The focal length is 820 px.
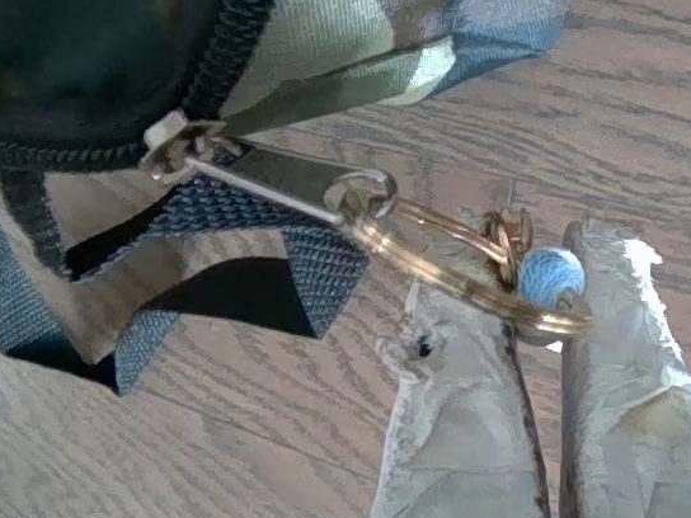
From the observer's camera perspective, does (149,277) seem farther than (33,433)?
No

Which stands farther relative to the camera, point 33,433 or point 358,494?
point 33,433

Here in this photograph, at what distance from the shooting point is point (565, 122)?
9.64 inches

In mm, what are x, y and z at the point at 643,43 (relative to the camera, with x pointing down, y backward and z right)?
(-61, -227, 85)

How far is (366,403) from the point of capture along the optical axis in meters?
0.314

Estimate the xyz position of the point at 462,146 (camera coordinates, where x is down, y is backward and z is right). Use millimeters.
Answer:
(-36, -265, 38)

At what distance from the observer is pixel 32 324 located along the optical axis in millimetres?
395

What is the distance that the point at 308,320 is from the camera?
31.1 cm

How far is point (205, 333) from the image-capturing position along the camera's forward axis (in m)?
0.348

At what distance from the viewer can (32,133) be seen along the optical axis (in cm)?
14.3

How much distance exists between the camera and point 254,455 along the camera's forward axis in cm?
35.2

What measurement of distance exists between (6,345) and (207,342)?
11.9 cm

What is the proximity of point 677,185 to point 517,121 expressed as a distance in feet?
0.173

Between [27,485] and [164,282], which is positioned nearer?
[164,282]

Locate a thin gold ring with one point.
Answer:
[460,262]

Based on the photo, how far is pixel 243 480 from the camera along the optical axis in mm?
361

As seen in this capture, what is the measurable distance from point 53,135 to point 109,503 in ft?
1.029

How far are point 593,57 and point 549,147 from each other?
0.030m
